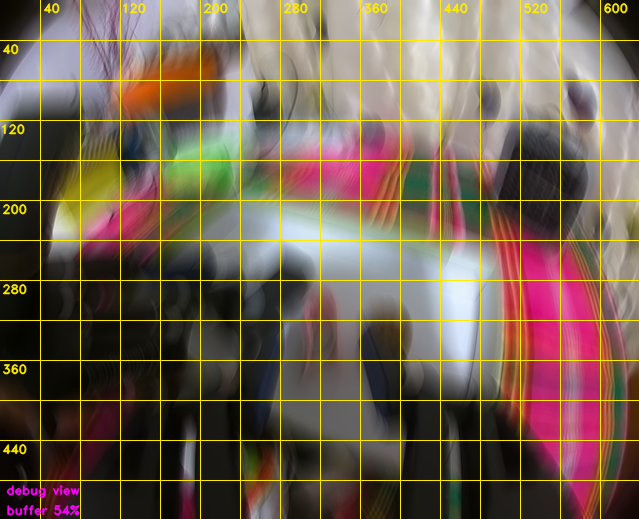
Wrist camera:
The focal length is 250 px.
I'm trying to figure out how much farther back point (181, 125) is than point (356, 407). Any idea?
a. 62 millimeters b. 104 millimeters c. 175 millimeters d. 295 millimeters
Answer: d
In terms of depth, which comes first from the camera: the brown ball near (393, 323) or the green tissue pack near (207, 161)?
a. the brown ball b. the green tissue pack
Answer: a
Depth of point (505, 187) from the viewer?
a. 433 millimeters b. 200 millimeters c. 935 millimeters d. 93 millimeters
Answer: b
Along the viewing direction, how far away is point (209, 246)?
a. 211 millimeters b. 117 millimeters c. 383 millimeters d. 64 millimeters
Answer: a
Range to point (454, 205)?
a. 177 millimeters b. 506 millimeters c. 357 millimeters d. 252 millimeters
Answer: d
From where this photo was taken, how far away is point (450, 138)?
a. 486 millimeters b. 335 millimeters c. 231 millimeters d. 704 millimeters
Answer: b
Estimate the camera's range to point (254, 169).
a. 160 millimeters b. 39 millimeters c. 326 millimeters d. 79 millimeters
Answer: c
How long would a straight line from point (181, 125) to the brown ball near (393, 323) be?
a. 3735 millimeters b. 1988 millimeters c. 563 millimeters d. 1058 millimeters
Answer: c
